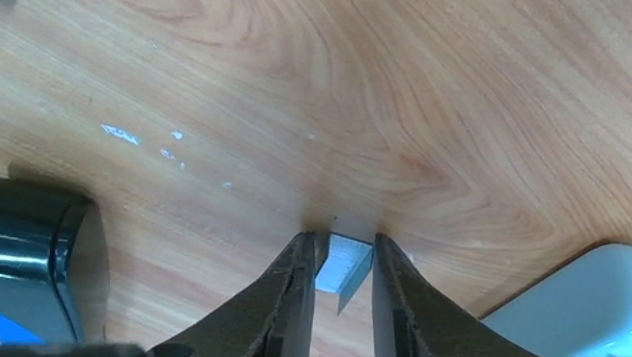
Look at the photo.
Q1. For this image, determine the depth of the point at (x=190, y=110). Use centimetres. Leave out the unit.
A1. 12.2

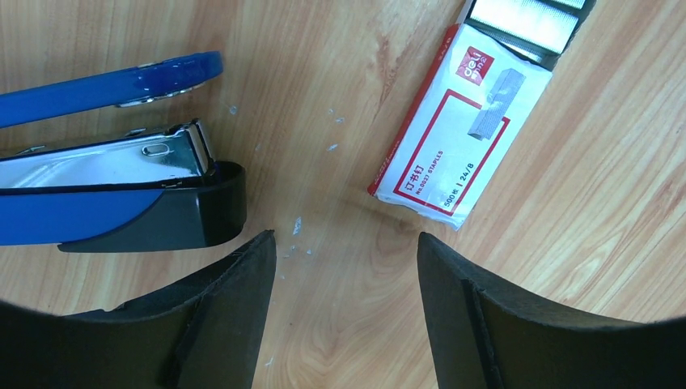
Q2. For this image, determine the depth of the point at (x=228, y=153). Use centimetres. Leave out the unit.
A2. 13.8

